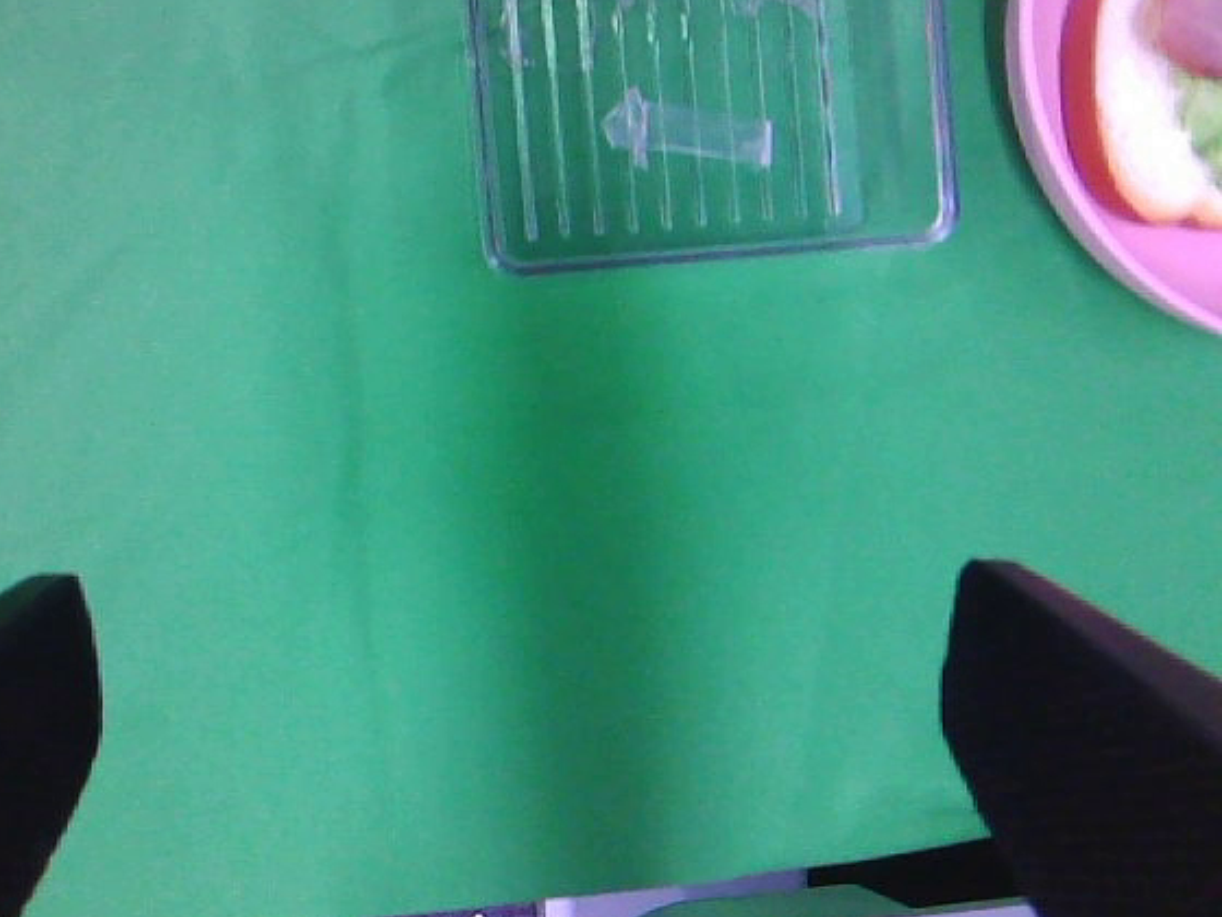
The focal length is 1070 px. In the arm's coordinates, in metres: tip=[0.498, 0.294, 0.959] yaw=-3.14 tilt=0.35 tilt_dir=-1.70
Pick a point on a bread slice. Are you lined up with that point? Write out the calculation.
Bread slice: at (1131, 147)
Spot straight below the gripper: (471, 446)
Error right in the picture ≈ 0.202 m
Error up in the picture ≈ 0.098 m
Picture right, in the arm's axes = (cos(yaw), sin(yaw)) = (cos(-3.14), sin(-3.14)) = (-1.000, -0.002)
Picture up, in the arm's axes = (-sin(yaw), cos(yaw)) = (0.002, -1.000)
Move = error right × picture right + error up × picture up = 0.202 × (-1.000, -0.002) + 0.098 × (0.002, -1.000) = (-0.202, -0.098) m
Goal = tip + move = (0.498, 0.294) + (-0.202, -0.098) = (0.296, 0.196) m
Length of the move = √((-0.202)² + (-0.098)²) = 0.225 m
Lined up (within 0.02 m)? 0.225 ≥ 0.02, so no
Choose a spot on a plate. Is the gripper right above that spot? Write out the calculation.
Plate: at (1170, 265)
Spot straight below the gripper: (471, 446)
Error right in the picture ≈ 0.219 m
Error up in the picture ≈ 0.063 m
Picture right, in the arm's axes = (cos(yaw), sin(yaw)) = (cos(-3.14), sin(-3.14)) = (-1.000, -0.002)
Picture up, in the arm's axes = (-sin(yaw), cos(yaw)) = (0.002, -1.000)
Move = error right × picture right + error up × picture up = 0.219 × (-1.000, -0.002) + 0.063 × (0.002, -1.000) = (-0.219, -0.063) m
Goal = tip + move = (0.498, 0.294) + (-0.219, -0.063) = (0.279, 0.231) m
Length of the move = √((-0.219)² + (-0.063)²) = 0.228 m
Lined up (within 0.02 m)? 0.228 ≥ 0.02, so no
